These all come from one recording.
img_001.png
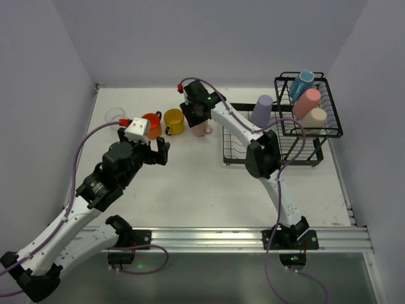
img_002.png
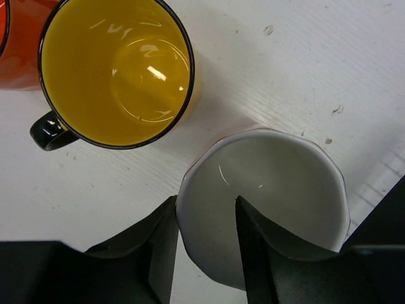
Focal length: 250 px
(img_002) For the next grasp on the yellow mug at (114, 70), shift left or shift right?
left
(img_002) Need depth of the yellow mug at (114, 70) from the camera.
19.8 centimetres
